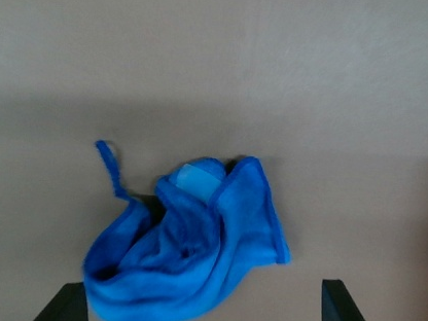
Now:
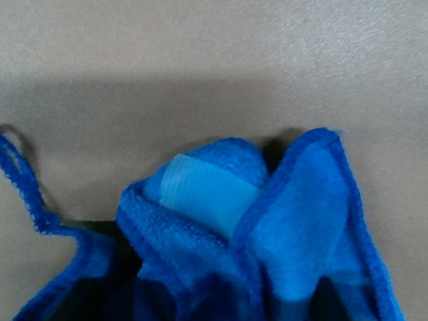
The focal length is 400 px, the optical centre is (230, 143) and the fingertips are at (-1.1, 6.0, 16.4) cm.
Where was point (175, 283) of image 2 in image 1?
[181, 222]
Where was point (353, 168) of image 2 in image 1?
[269, 176]
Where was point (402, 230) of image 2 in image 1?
[292, 210]
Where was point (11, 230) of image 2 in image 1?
[102, 195]
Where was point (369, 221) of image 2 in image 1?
[274, 202]
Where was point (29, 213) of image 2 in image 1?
[112, 186]
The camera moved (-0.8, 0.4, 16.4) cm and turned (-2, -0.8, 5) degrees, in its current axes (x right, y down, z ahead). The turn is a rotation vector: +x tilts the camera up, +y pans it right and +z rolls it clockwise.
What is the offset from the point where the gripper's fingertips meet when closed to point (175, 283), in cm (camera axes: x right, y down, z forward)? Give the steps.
Match in image 1: (181, 222)
Lens distortion: small
Corrected for the turn = (181, 222) rotated by (2, 0.8, -5) degrees = (193, 211)
Shift in y = 211 - 283 = -72 px
Pixels from centre = 211 - 143 = 68 px
Depth = (focal length × move down - pixels from centre × move ahead) / shift = (400 × 0.4 - 68 × 16.4) / (-72) = (160 - 1115.2) / (-72) = -955.2 / (-72) = 13.3 cm
Right of the camera = (x - centre x) × depth / focal length = (175 - 230) × 13.3 / 400 = -1.8 cm
Down from the camera = (y - centre y) × depth / focal length = (283 - 143) × 13.3 / 400 = 4.7 cm
Offset = (right, down, depth) - fingertips = (-1.8, 4.7, 13.3) - (-1.1, 6.0, 16.4) = (-0.7, -1.3, -3.1) cm
Would the fingertips close on that exact spot? maybe
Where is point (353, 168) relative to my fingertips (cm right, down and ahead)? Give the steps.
Match in image 1: (269, 176)
Lens distortion: small
Corrected for the turn = (269, 176) rotated by (2, 0.8, -5) degrees = (277, 158)
Shift in x = 277 - 353 = -76 px
Pixels from centre = 277 - 230 = 47 px
Depth = (focal length × move right - pixels from centre × move ahead) / shift = (400 × (-0.8) - 47 × 16.4) / (-76) = (-320 - 770.8) / (-76) = -1090.8 / (-76) = 14.4 cm
Right of the camera = (x - centre x) × depth / focal length = (353 - 230) × 14.4 / 400 = 4.4 cm
Down from the camera = (y - centre y) × depth / focal length = (168 - 143) × 14.4 / 400 = 0.9 cm
Offset = (right, down, depth) - fingertips = (4.4, 0.9, 14.4) - (-1.1, 6.0, 16.4) = (5.5, -5.1, -2.0) cm
Would the fingertips close on that exact spot? no
